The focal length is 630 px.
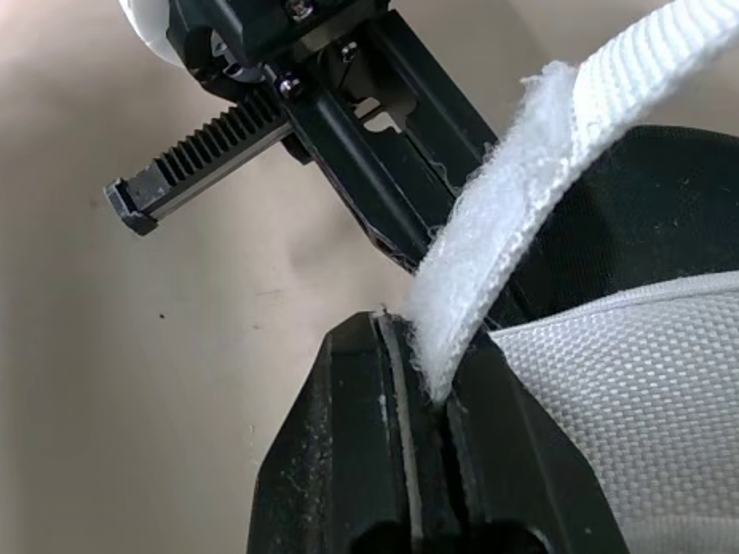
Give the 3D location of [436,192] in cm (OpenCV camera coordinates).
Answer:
(1.2, -1.6, 11.5)

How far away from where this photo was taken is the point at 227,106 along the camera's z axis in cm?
20.8

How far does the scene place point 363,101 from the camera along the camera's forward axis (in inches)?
5.37

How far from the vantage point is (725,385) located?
0.09m

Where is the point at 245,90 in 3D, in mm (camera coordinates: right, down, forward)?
(-28, -42, 139)

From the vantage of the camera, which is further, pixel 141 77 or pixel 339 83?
pixel 141 77

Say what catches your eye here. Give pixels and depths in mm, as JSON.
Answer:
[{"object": "white hook-and-loop strap", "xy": [666, 35], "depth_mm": 70}]

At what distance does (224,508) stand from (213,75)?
0.346ft

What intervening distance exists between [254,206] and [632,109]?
0.446 ft

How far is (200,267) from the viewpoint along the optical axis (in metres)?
0.19

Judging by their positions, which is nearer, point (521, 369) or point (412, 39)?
point (521, 369)

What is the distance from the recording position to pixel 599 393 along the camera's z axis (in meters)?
0.09

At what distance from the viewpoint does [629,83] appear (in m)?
0.07

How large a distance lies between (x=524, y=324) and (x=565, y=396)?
11mm

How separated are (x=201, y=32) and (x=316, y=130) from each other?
0.100 ft

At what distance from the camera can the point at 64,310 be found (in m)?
0.20

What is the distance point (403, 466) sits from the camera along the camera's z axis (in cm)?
6.1

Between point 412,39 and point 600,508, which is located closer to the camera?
point 600,508
